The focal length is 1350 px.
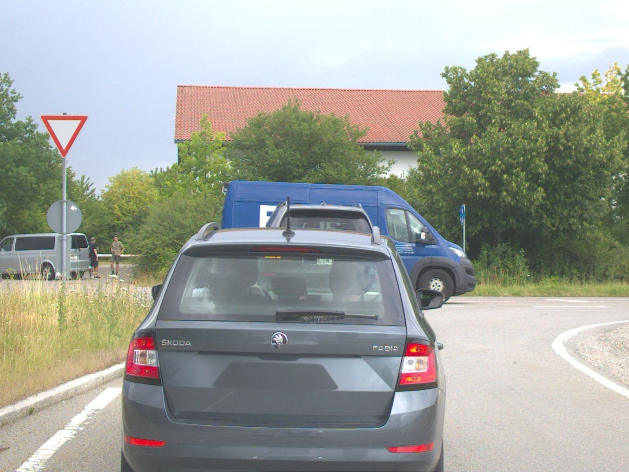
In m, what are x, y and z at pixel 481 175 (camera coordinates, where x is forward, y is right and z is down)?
(45.37, 5.64, -2.03)

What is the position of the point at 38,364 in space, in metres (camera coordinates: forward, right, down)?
(11.99, -2.45, 1.13)

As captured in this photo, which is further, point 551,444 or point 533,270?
point 533,270

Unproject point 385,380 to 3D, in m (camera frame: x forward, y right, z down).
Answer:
(6.15, 0.32, 0.66)

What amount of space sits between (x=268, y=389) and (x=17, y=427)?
3.98m

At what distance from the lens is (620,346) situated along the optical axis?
705 inches

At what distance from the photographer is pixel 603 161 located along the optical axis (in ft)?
151

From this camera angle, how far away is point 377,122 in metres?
66.1

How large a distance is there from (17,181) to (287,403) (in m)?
59.6

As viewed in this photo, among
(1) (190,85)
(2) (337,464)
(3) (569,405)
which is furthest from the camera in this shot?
(1) (190,85)

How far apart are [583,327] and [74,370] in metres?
11.0

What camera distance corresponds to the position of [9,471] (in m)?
8.02

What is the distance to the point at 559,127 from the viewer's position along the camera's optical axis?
45.2 metres

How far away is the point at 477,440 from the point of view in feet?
31.1

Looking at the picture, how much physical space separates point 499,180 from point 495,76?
3.92 meters

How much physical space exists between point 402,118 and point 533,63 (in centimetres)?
2049

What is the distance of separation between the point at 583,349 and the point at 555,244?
31046 millimetres

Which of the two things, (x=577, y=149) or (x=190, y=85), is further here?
(x=190, y=85)

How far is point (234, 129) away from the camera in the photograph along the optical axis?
57959 mm

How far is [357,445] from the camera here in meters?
6.03

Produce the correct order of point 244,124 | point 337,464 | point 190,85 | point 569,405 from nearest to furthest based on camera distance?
point 337,464 < point 569,405 < point 244,124 < point 190,85

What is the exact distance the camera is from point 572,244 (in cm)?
5059

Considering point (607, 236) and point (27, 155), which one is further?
point (27, 155)
